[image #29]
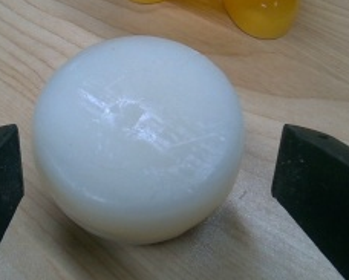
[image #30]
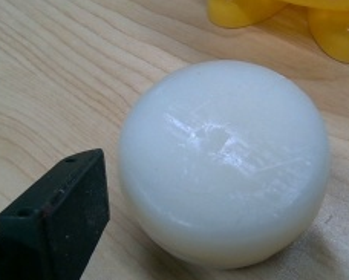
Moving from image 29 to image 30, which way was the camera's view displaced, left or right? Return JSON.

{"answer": "left"}

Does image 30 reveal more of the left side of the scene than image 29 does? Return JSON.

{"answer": "yes"}

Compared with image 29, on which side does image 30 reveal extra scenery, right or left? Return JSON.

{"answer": "left"}

